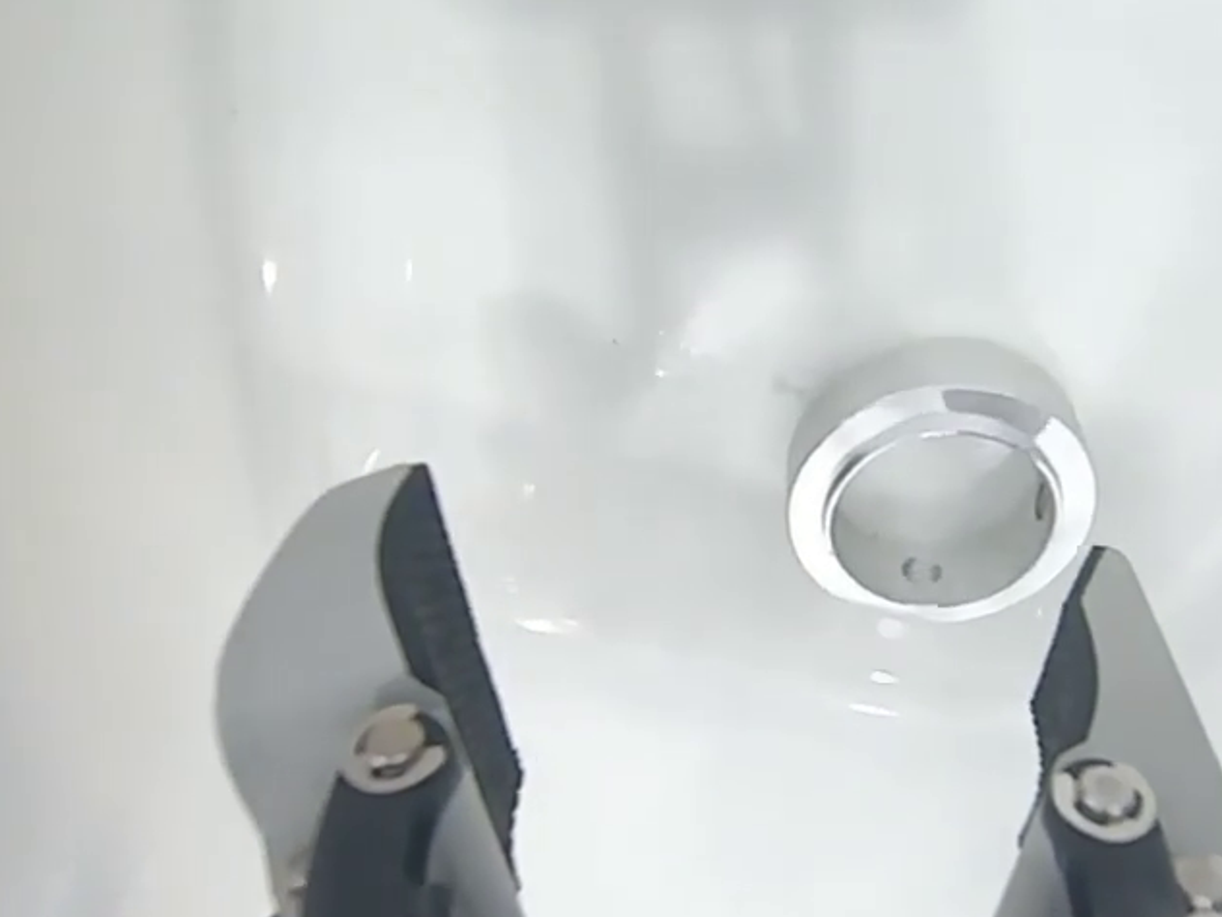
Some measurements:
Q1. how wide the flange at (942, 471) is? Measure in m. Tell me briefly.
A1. I'd estimate 0.047 m.

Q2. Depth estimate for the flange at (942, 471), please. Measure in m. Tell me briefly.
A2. Roughly 0.155 m from the viewpoint.

